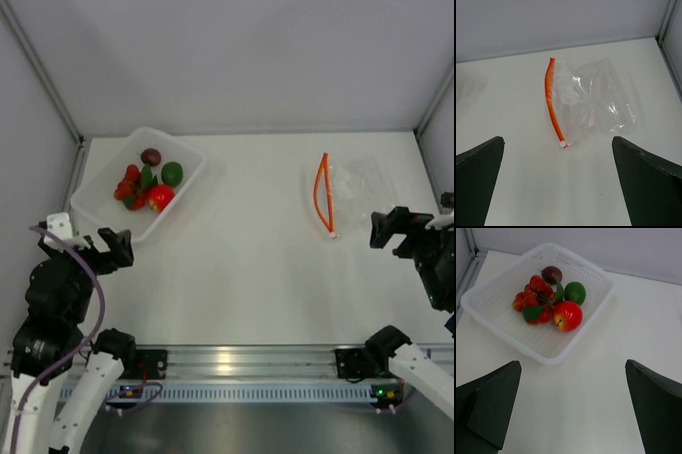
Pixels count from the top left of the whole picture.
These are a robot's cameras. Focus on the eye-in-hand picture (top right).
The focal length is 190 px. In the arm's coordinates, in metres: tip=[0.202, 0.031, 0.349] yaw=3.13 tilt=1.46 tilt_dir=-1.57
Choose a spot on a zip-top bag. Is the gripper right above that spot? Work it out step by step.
Zip-top bag: pixel (595, 101)
Going straight down, the gripper lands at: (583, 203)
Offset right in the picture: about 0.056 m
Offset up in the picture: about 0.285 m
Picture right, in the arm's axes = (cos(yaw), sin(yaw)) = (cos(3.13), sin(3.13)) = (-1.000, 0.012)
Picture up, in the arm's axes = (-sin(yaw), cos(yaw)) = (-0.012, -1.000)
Move = offset right * picture right + offset up * picture up = 0.056 * (-1.000, 0.012) + 0.285 * (-0.012, -1.000) = (-0.059, -0.284) m
Target = tip + move = (0.202, 0.031) + (-0.059, -0.284) = (0.143, -0.253) m
Length of the move = sqrt((-0.059)^2 + (-0.284)^2) = 0.290 m
Lined up (within 0.02 m)? 0.290 >= 0.02, so no
